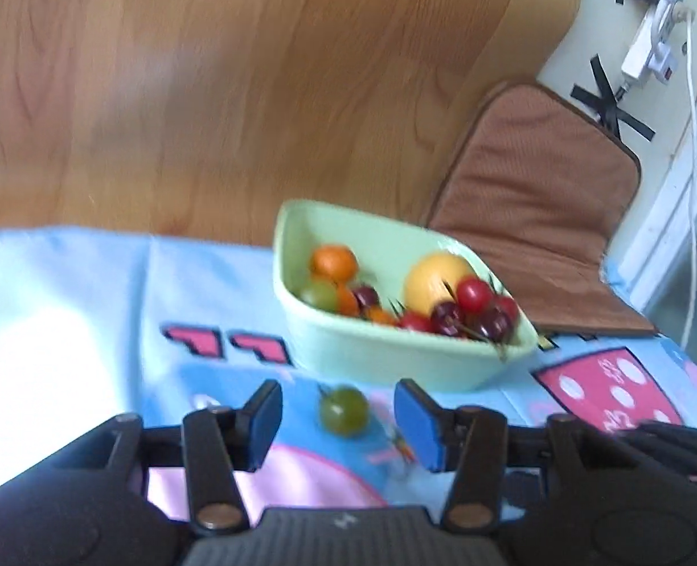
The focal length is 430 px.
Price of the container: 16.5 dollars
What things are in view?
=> A pale green container of small round fruits, a green fruit outside it, a patterned cloth, a brown padded item, a white power strip and black gripper jaws are in view.
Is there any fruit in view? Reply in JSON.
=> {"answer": "yes"}
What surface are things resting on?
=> A colorful patterned cloth
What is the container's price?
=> The container's price is 16.5 dollars.
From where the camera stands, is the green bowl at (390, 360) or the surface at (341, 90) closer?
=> green bowl at (390, 360)
